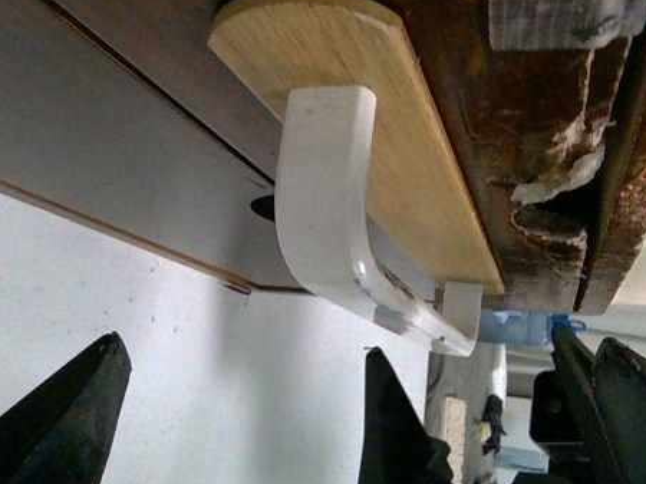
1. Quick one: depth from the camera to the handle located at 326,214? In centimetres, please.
8.5 centimetres
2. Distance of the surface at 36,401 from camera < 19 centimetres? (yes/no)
yes
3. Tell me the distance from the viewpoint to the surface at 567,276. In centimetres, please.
20.4 centimetres
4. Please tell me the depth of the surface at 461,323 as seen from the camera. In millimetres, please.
213 millimetres
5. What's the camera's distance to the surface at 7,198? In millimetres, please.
207 millimetres
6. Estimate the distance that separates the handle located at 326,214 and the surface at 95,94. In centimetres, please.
5.6 centimetres
